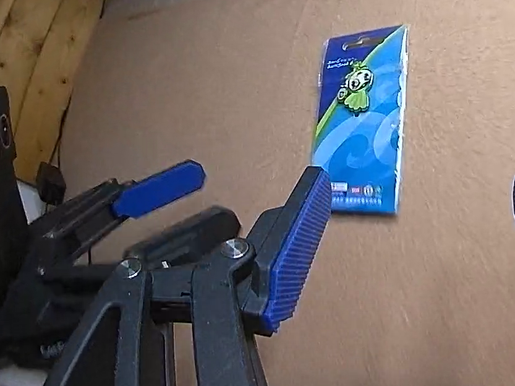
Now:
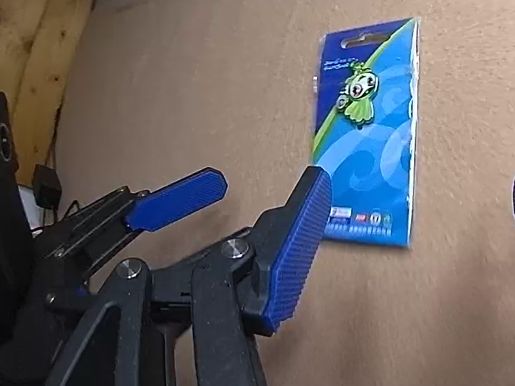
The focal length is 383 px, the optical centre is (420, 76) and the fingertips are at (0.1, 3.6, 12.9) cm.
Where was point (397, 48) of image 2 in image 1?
[390, 49]
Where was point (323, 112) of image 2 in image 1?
[325, 104]
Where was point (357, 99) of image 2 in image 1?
[355, 91]
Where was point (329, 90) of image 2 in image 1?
[331, 85]
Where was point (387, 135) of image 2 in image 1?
[379, 120]
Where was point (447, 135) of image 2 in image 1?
[429, 120]
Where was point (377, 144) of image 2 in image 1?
[371, 128]
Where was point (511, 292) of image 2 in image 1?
[484, 252]
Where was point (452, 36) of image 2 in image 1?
[436, 39]
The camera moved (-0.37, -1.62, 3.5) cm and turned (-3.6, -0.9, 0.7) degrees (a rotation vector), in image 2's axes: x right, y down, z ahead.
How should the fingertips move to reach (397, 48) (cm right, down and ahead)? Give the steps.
Same point in image 1: (390, 49)
Lens distortion: small
Corrected for the turn = (390, 49) rotated by (3.6, 0.9, -0.7) degrees = (395, 25)
Parallax in y = 25 - 48 = -23 px
Pixels from centre = 25 - 76 = -51 px
Depth = (focal length * move down - pixels from centre * move ahead) / parallax = (383 * (-1.62) - (-51) * 3.5) / (-23) = (-620.46 - (-178.5)) / (-23) = -441.96 / (-23) = 19.2 cm
Right of the camera = (x - centre x) * depth / focal length = (397 - 420) * 19.2 / 383 = -1.2 cm
Down from the camera = (y - centre y) * depth / focal length = (48 - 76) * 19.2 / 383 = -1.4 cm
From the fingertips = (right, down, depth) - fingertips = (-1.2, -1.4, 19.2) - (0.1, 3.6, 12.9) = (-1.3, -5.0, 6.3) cm
Would closing now pinch that exact spot? no
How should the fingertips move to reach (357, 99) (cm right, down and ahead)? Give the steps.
Same point in image 1: (355, 91)
Lens distortion: small
Corrected for the turn = (355, 91) rotated by (3.6, 0.9, -0.7) degrees = (361, 68)
Parallax in y = 68 - 99 = -31 px
Pixels from centre = 68 - 76 = -8 px
Depth = (focal length * move down - pixels from centre * move ahead) / parallax = (383 * (-1.62) - (-8) * 3.5) / (-31) = (-620.46 - (-28)) / (-31) = -592.46 / (-31) = 19.1 cm
Right of the camera = (x - centre x) * depth / focal length = (357 - 420) * 19.1 / 383 = -3.1 cm
Down from the camera = (y - centre y) * depth / focal length = (99 - 76) * 19.1 / 383 = 1.1 cm
From the fingertips = (right, down, depth) - fingertips = (-3.1, 1.1, 19.1) - (0.1, 3.6, 12.9) = (-3.2, -2.5, 6.2) cm
Would closing now pinch that exact spot? no
